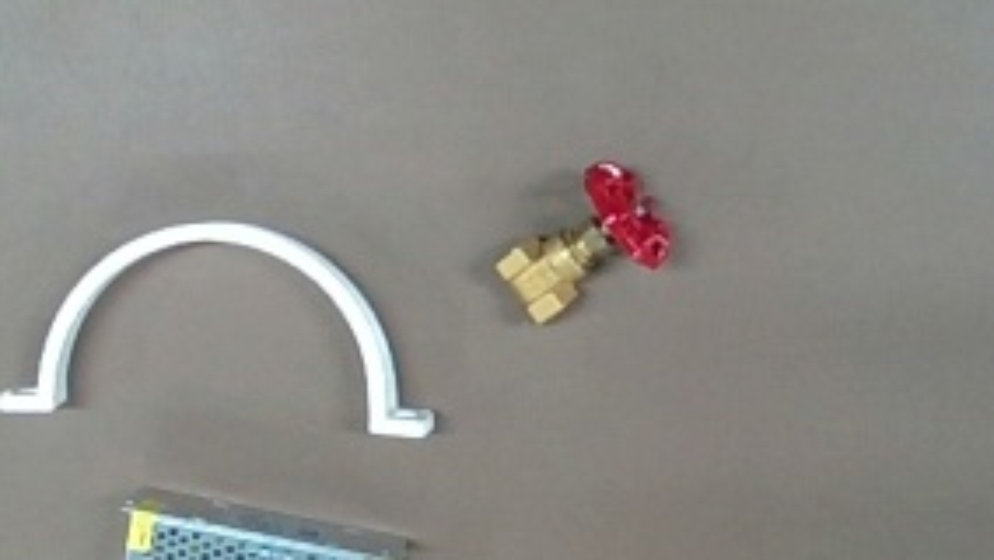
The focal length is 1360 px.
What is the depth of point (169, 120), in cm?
62.2
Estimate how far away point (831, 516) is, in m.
0.636
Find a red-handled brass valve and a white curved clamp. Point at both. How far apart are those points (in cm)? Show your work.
Red-handled brass valve: pixel (544, 267), depth ≈ 60.0 cm
White curved clamp: pixel (54, 383), depth ≈ 62.3 cm
Difference across the image ≈ 22.9 cm
Depth difference = 62.3 − 60.0 = 2.3 cm
Straight-line distance = √(difference across the image² + depth difference²) = √(22.9² + 2.3²) = 23.0 cm
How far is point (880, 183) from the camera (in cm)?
60.9
